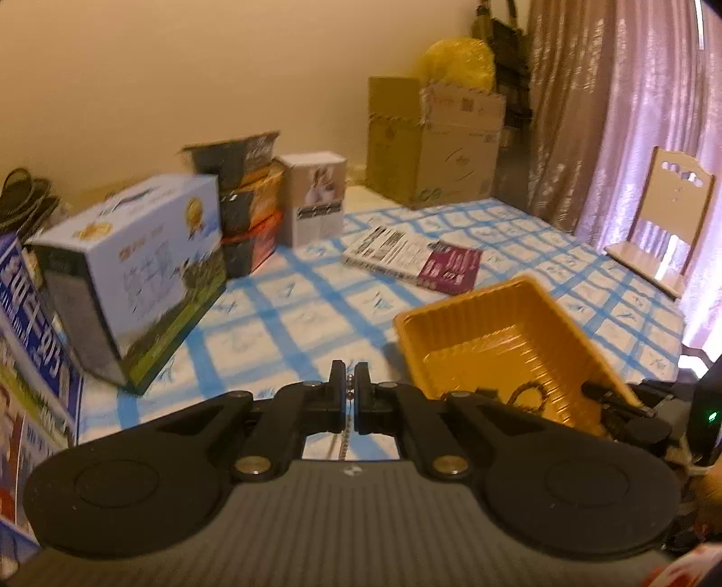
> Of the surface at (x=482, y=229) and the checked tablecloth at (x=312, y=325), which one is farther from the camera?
surface at (x=482, y=229)
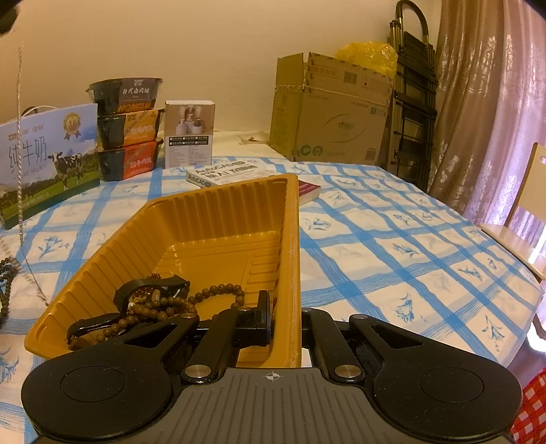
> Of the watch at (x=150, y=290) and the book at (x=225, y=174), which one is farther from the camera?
book
